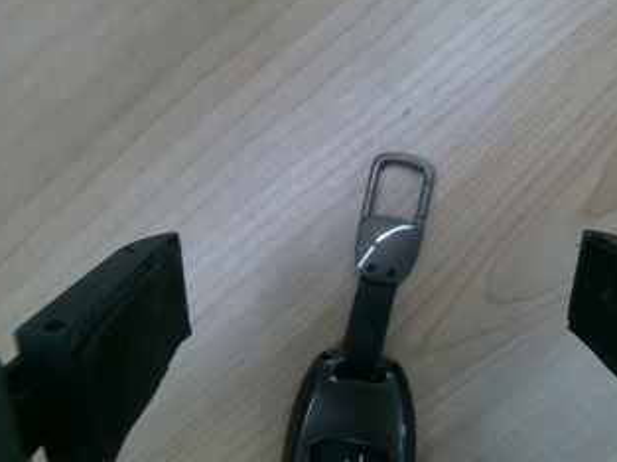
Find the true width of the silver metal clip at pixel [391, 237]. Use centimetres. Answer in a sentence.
The real-world width of the silver metal clip at pixel [391, 237] is close to 2.0cm.

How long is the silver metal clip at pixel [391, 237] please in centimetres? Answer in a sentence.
The estimated length of the silver metal clip at pixel [391, 237] is 4.4cm.

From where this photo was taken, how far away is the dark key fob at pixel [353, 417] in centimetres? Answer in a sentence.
The distance between the lens and the dark key fob at pixel [353, 417] is 13.1cm.

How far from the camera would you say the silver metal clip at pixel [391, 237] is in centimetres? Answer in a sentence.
The distance from the camera to the silver metal clip at pixel [391, 237] is 13.6cm.

